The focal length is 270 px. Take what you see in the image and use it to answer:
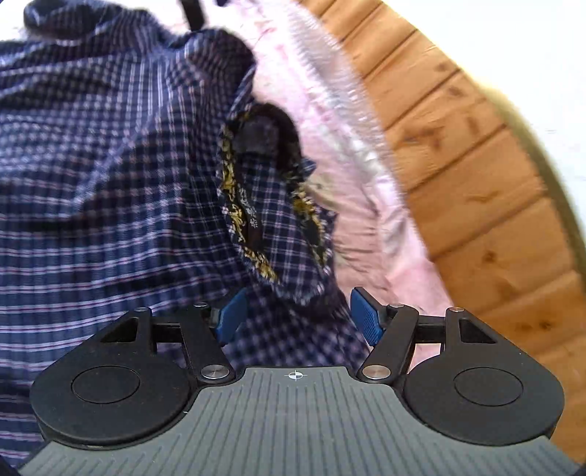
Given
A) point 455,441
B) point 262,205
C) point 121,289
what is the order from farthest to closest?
point 262,205 → point 121,289 → point 455,441

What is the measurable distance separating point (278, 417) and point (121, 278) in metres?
0.14

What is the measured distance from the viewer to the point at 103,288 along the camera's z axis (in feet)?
0.42

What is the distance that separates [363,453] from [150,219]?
0.570ft

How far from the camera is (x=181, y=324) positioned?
8.1cm

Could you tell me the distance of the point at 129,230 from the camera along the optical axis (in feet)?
0.50

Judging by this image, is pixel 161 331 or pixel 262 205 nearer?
pixel 161 331

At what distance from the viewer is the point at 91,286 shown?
0.12m

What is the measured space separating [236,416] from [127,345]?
0.132 ft

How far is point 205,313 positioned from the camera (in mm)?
93

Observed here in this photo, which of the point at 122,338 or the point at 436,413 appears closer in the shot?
the point at 436,413

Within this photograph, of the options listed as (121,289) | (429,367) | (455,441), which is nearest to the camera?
(455,441)

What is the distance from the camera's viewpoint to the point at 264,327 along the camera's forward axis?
0.18 metres

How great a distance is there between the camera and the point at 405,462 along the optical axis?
0.106 feet

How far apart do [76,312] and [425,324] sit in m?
0.17

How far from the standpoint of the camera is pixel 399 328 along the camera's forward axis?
0.262 feet

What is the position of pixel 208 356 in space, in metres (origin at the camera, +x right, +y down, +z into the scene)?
(-0.024, 0.031, 0.065)

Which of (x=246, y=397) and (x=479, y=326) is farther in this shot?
(x=479, y=326)

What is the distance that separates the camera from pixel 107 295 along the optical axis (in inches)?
5.01

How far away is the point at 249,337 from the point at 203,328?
0.10 metres

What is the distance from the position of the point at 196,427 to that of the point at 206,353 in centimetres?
2.7

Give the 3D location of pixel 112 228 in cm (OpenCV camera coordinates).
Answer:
(-12.0, -0.7, 14.5)

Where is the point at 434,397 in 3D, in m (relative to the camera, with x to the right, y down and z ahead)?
(0.030, 0.035, 0.047)
